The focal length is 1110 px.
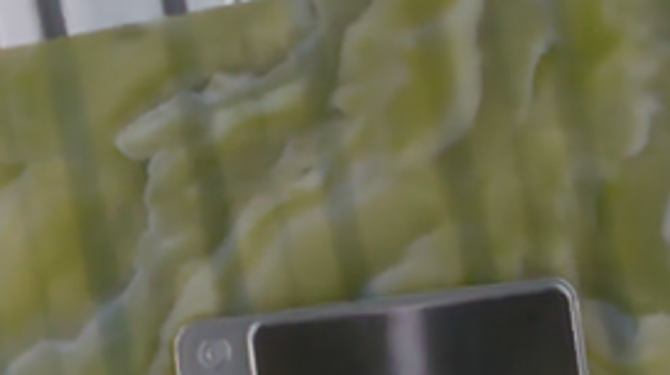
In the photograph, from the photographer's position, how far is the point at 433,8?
355mm

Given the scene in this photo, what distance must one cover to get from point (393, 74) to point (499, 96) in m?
0.035

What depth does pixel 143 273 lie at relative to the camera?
0.358 metres

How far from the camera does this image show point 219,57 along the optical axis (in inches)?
14.15

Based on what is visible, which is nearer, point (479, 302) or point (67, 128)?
point (479, 302)

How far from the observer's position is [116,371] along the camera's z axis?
35.7cm

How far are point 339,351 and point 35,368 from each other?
100 mm

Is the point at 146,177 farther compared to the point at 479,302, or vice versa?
the point at 146,177

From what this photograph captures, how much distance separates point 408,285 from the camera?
352 mm

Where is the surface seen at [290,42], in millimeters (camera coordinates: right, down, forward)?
(-14, -47, 358)

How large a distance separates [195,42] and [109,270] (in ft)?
0.256

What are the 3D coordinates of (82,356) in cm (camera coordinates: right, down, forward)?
(-8.0, 5.4, 35.8)

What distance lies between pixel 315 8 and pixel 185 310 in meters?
0.105

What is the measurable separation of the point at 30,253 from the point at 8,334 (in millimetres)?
27

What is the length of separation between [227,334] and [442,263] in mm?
71

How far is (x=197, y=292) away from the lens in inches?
14.03

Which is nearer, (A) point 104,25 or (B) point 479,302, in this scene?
(B) point 479,302

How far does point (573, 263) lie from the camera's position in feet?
1.142

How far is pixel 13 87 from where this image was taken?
1.194 feet

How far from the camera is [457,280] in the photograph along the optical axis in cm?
35.1

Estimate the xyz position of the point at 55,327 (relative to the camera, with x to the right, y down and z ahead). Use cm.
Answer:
(-8.9, 4.5, 36.0)
